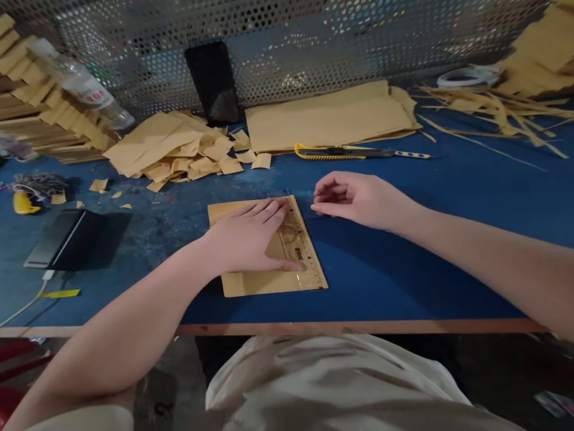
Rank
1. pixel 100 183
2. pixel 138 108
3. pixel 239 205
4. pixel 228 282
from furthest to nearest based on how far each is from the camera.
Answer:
pixel 138 108, pixel 100 183, pixel 239 205, pixel 228 282

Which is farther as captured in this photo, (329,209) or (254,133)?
(254,133)

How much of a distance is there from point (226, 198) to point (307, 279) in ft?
0.694

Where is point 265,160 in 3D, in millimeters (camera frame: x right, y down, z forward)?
(-42, -137, 363)

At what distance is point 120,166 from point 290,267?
0.408m

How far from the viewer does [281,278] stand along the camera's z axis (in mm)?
259

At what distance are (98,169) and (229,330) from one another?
525 millimetres

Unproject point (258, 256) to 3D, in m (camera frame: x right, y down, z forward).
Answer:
(-0.036, 0.068, 0.236)

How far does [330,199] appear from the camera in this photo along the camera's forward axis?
298 mm

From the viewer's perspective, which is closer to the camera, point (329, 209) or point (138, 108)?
point (329, 209)

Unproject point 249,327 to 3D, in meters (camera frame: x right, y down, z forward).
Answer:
(-0.048, 0.188, 0.235)

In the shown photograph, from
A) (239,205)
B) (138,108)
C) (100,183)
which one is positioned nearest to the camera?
(239,205)

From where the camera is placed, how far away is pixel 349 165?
0.368 metres

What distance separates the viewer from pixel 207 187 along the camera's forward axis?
34.1cm

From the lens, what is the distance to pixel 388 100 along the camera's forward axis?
0.433m

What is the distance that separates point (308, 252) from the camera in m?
0.281

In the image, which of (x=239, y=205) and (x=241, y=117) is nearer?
(x=239, y=205)

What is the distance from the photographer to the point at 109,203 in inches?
12.37

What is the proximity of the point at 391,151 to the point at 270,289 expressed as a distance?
0.359 m

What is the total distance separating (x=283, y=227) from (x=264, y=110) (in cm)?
37.0

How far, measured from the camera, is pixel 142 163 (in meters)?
0.327

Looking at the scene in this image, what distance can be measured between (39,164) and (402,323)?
33.81 inches

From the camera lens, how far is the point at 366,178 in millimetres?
260
